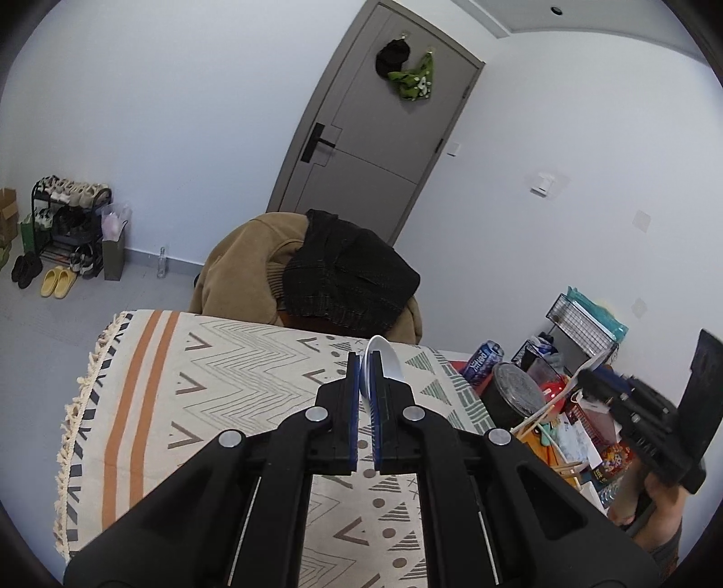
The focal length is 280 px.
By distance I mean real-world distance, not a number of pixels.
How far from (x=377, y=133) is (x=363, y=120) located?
12.1cm

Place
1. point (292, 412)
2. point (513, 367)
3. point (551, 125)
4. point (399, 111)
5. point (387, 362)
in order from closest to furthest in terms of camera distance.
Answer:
point (387, 362), point (292, 412), point (513, 367), point (551, 125), point (399, 111)

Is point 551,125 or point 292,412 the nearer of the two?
point 292,412

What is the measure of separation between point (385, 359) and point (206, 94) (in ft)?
5.200

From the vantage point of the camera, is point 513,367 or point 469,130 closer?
point 513,367

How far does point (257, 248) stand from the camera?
511 mm

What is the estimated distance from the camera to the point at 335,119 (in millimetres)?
1336

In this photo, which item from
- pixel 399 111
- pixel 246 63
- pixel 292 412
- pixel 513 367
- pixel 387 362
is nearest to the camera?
pixel 387 362

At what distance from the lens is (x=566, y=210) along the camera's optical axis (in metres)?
0.855

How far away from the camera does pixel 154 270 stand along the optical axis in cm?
142.5

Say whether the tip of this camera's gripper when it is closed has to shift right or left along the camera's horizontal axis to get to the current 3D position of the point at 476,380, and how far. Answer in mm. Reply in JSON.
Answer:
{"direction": "right", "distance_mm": 268}

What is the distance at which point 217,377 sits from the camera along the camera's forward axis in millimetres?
347

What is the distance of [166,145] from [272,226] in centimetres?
122.4

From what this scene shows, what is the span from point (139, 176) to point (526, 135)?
208.2 centimetres

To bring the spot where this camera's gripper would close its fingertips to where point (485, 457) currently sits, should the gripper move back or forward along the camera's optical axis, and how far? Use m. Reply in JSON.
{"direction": "back", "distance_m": 0.073}

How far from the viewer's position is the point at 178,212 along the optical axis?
132.8 centimetres

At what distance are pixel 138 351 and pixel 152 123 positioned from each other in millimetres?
1443

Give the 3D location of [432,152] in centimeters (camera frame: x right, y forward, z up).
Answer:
(46.4, 162.3, 89.6)

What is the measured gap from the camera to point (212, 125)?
1131 millimetres

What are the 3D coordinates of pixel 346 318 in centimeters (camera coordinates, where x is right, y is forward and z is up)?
(-3.2, 60.6, -6.3)

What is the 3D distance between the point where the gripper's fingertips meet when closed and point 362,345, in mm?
442

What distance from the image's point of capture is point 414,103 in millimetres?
1387

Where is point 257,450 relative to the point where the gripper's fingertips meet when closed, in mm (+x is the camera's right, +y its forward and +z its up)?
(-28, -69, -8)

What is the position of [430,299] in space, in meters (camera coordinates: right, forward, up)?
(0.385, 1.510, -0.055)

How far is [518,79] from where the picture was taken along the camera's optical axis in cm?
105.4

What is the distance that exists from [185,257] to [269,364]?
1.489 metres

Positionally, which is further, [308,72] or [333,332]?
[308,72]
